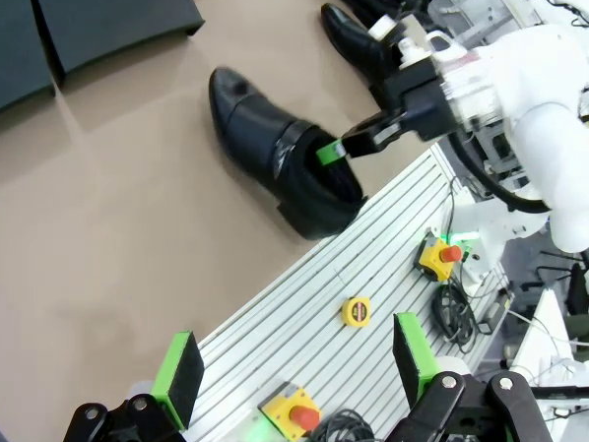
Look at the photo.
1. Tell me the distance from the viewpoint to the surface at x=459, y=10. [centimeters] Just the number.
308.0
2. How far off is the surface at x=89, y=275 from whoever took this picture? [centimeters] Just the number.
37.1
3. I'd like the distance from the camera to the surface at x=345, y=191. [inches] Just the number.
17.8
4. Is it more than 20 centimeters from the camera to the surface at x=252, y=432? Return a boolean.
True
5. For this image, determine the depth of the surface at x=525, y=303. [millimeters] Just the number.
2409
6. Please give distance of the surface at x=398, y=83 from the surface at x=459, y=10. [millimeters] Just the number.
3809
